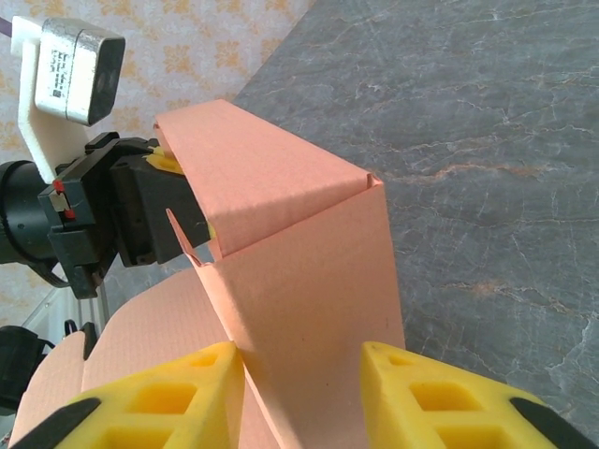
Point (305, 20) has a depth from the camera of 63.8 centimeters.
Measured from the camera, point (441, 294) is 27.8 centimeters away.
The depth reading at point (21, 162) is 20.7 centimeters.
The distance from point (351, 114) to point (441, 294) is 25.0 centimeters.
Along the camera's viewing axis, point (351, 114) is 44.1 centimeters out.
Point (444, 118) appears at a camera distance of 35.5 centimeters.
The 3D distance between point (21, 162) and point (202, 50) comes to 54.1 centimeters.
